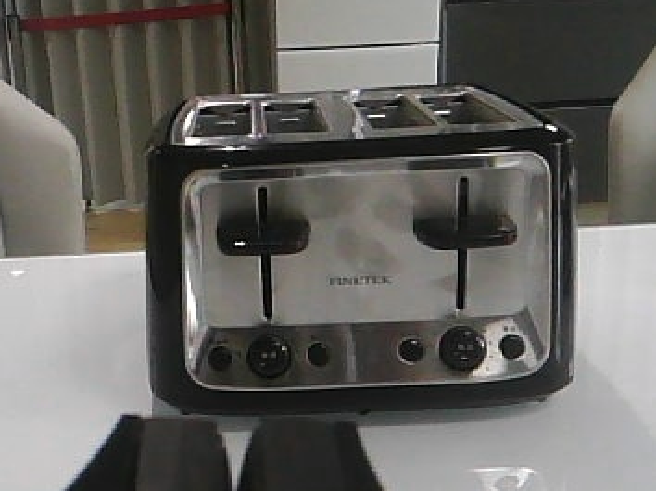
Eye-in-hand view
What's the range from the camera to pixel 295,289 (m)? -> Maybe 0.542 metres.
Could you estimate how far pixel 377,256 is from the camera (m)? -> 0.540 metres, roughly.
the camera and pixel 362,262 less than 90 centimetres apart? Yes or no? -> yes
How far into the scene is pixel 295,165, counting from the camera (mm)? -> Roughly 518 millimetres.
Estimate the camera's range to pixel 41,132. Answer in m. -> 1.610 metres, roughly.
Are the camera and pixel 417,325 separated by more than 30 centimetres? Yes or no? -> yes
